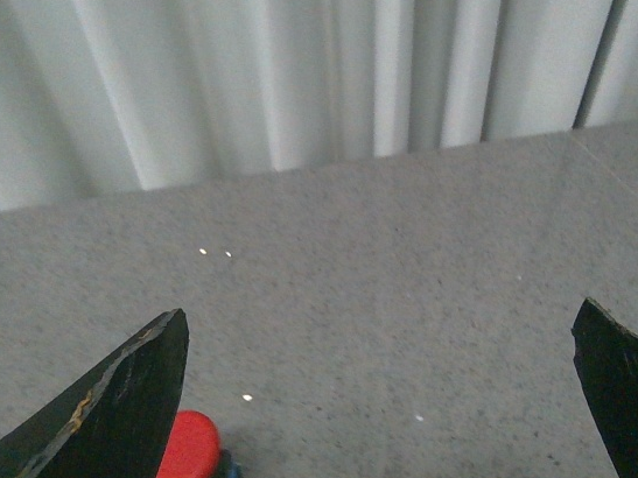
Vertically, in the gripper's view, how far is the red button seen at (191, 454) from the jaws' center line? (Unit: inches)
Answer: down by 4.6
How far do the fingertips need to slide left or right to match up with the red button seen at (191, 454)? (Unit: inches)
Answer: left by 2.7
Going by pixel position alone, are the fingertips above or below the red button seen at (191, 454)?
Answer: above
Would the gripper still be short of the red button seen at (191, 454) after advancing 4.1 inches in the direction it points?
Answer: no
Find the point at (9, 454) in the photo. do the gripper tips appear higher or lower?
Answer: higher
